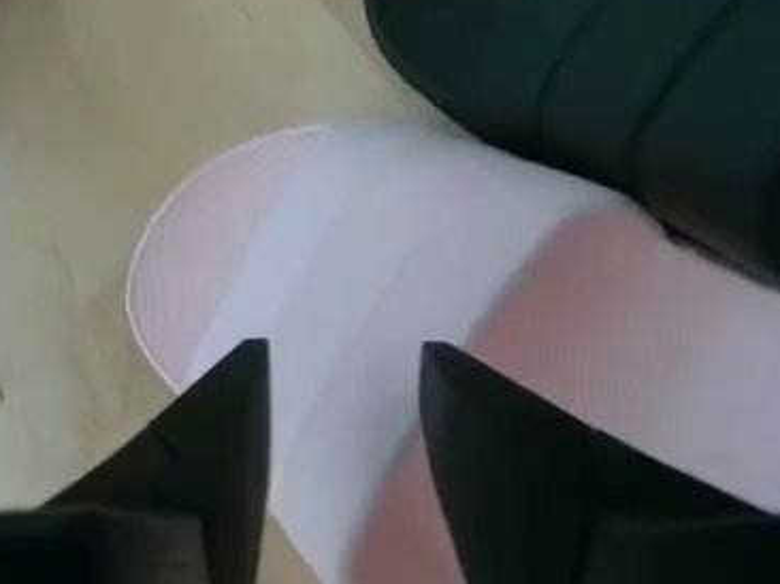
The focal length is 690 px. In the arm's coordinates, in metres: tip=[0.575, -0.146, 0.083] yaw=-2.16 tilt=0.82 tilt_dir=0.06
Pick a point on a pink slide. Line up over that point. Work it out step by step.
Pink slide: at (352, 241)
Spot straight below the gripper: (512, 405)
Gap right in the image ≈ -0.014 m
Gap up in the image ≈ 0.032 m
Image right, in the arm's axes = (cos(yaw), sin(yaw)) = (cos(-2.16), sin(-2.16)) = (-0.556, -0.831)
Image up, in the arm's axes = (-sin(yaw), cos(yaw)) = (0.831, -0.556)
Move = gap right × image right + gap up × image up = -0.014 × (-0.556, -0.831) + 0.032 × (0.831, -0.556) = (0.034, -0.006) m
New position = tip + move = (0.575, -0.146) + (0.034, -0.006) = (0.609, -0.152) m
Length of the move = √(0.034² + (-0.006)²) = 0.035 m
Lined up already (within 0.02 m)? 0.035 ≥ 0.02, so no
